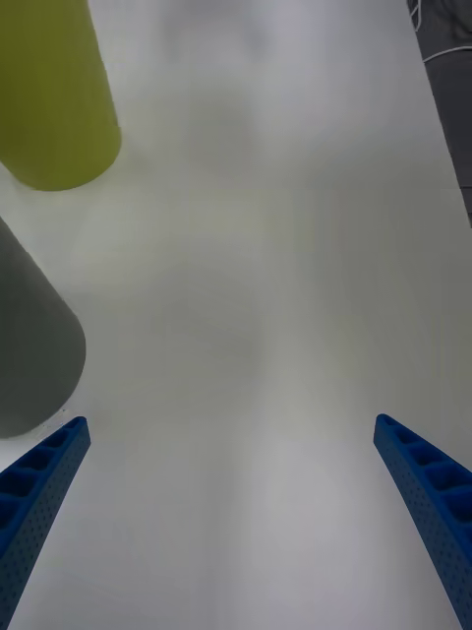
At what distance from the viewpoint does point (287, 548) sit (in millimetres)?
329

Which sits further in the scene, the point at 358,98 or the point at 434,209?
the point at 358,98

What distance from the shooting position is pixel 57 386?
1.186 feet

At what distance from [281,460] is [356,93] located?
1.675 ft

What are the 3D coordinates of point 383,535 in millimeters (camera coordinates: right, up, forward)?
(128, -189, 330)

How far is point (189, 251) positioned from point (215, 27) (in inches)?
17.06

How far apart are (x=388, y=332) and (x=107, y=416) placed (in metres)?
0.299

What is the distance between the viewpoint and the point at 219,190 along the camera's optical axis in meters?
0.488

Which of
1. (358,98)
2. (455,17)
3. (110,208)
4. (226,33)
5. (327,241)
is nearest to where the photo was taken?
(327,241)

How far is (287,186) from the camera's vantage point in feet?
1.597

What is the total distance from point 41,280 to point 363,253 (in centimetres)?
33.6

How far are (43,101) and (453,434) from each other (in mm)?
515

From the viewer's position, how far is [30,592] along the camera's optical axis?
323 millimetres

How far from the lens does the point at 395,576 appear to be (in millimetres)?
318

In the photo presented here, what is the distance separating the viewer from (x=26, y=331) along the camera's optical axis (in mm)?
293

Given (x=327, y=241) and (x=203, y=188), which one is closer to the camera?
(x=327, y=241)

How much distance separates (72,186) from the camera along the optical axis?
0.497 m

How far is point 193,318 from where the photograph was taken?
1.373 feet

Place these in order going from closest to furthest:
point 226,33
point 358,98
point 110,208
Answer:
1. point 110,208
2. point 358,98
3. point 226,33

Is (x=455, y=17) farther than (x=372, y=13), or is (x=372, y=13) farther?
(x=455, y=17)

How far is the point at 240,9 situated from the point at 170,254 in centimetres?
49.0

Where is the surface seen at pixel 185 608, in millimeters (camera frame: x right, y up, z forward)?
(-40, -240, 314)

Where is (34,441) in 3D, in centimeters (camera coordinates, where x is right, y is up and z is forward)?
(-19.4, -12.1, 37.2)
